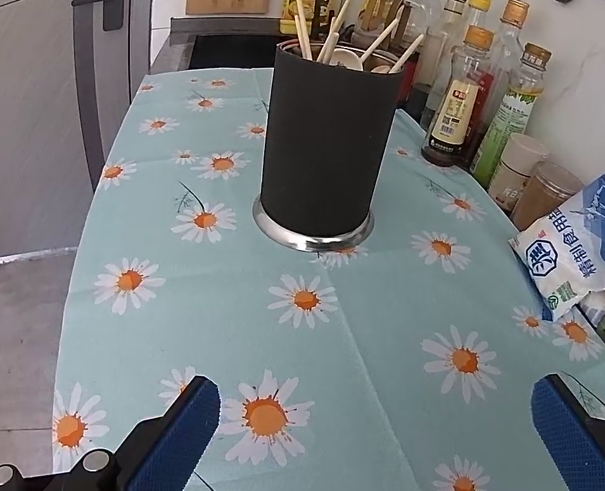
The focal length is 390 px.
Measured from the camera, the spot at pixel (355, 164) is 12 inches away.
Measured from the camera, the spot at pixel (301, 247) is 14 inches away.
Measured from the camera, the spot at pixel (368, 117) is 11 inches away.
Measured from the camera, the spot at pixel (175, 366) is 10 inches away.
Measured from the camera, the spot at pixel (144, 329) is 11 inches away.
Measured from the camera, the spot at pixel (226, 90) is 25 inches away.
